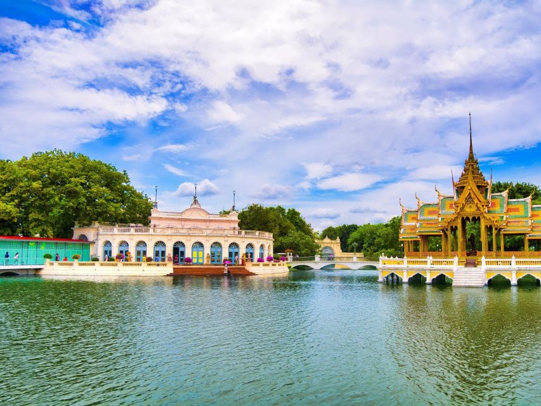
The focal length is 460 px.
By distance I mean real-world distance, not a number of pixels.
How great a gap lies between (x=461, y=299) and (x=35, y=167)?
148 ft

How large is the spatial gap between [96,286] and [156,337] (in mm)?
19044

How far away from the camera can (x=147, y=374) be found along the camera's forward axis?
38.2ft

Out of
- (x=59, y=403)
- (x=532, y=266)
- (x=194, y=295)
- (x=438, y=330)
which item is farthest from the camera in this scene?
(x=532, y=266)

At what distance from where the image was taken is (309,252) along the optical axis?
7902cm

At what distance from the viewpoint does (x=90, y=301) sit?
79.9 feet

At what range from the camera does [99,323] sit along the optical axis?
1800cm

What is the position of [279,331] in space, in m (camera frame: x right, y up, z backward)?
(0.33, -4.79, -16.97)

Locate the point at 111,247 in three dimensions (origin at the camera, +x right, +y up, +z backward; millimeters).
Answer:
(-18489, -5133, -53460)

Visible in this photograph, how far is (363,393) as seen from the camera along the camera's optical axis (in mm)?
10427

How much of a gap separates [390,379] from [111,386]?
6.75 metres

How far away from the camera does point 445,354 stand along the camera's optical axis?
13.4 metres

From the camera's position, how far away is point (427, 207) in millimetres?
42156

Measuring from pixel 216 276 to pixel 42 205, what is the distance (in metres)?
20.5

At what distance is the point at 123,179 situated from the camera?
5746cm

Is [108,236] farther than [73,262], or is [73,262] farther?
[108,236]

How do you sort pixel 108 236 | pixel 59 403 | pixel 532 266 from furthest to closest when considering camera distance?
pixel 108 236, pixel 532 266, pixel 59 403

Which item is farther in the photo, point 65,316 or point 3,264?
point 3,264

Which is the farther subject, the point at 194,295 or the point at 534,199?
the point at 534,199

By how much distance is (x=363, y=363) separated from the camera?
41.6 ft

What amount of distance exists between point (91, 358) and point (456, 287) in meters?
27.4

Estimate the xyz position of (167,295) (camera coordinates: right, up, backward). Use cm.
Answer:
(-609, -552, -2722)

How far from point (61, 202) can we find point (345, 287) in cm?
3196
